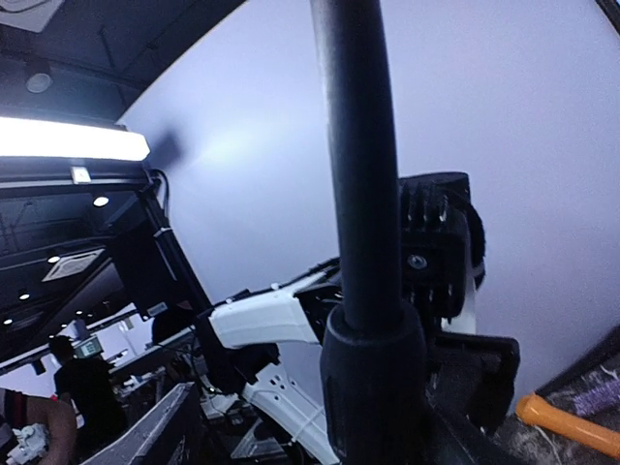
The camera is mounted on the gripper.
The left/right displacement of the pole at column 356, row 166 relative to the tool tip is one centimetre to the right.
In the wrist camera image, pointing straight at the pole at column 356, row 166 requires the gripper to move up.
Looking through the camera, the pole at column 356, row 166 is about five centimetres away.
